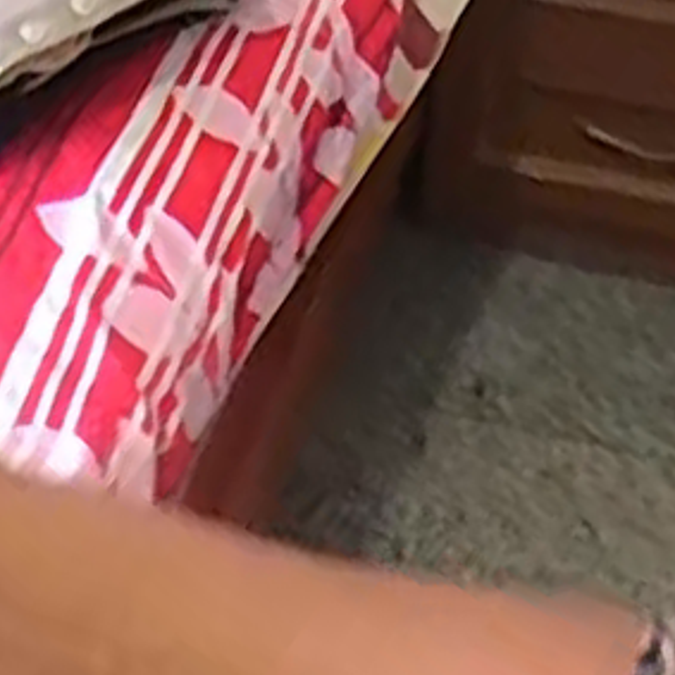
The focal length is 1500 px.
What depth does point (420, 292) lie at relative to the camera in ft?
4.53

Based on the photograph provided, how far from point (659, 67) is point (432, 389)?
342mm

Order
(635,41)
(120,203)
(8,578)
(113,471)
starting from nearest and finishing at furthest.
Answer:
(8,578) < (113,471) < (120,203) < (635,41)

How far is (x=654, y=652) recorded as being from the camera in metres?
0.37

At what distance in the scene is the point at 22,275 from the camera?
2.168ft

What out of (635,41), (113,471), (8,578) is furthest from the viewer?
(635,41)

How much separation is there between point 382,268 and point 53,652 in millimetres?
1020

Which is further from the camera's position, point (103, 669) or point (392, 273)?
point (392, 273)

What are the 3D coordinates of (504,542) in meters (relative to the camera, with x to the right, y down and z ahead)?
(0.131, 0.160, 1.198)

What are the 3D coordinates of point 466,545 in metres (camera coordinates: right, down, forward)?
(0.101, 0.161, 1.191)

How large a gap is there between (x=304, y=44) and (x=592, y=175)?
605 mm

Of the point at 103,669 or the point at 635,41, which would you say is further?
the point at 635,41

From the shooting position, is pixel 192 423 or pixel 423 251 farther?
pixel 423 251

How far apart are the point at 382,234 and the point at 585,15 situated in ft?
0.83

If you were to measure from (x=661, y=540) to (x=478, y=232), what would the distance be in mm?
343

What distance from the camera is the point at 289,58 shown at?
0.81 meters

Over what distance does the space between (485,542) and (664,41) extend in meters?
0.45

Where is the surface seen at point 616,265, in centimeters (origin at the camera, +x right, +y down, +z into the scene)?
(27.5, -7.1, 148.1)

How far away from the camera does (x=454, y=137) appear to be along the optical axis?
132.4 cm

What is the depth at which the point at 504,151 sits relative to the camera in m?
1.34

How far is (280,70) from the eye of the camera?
0.80 metres

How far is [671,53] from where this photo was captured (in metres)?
1.28

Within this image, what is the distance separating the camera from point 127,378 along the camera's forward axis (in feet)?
2.09
